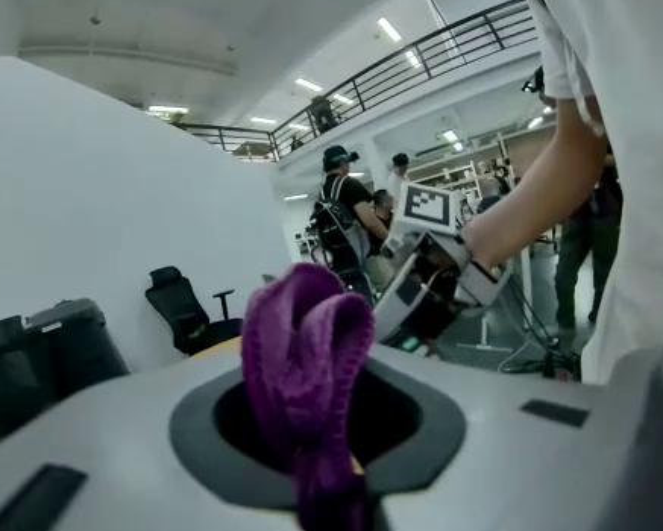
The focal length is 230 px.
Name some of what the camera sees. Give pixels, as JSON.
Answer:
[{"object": "cloth", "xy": [310, 360]}]

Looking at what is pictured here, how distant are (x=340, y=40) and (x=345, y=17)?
2.426 ft

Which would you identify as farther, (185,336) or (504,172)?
(504,172)

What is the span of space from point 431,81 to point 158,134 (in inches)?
155.42

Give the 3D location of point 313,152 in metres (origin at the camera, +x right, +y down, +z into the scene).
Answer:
(-0.381, -2.479, 4.591)

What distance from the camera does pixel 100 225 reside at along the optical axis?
4.674ft

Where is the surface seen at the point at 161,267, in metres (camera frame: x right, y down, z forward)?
(-1.653, 0.075, 1.913)

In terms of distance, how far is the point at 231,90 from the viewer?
504.3 centimetres

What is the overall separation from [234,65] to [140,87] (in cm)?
259.5

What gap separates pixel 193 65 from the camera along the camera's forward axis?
365.1 cm

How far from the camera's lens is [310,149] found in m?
4.532

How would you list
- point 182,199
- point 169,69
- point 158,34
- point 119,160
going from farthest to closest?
point 169,69 → point 158,34 → point 182,199 → point 119,160

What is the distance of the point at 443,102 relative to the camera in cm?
287.9

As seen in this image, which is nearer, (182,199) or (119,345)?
(119,345)

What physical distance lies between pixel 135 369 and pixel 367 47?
8.009m

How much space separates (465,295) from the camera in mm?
241

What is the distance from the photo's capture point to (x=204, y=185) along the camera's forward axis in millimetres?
2308

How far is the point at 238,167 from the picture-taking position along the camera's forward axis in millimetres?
2731
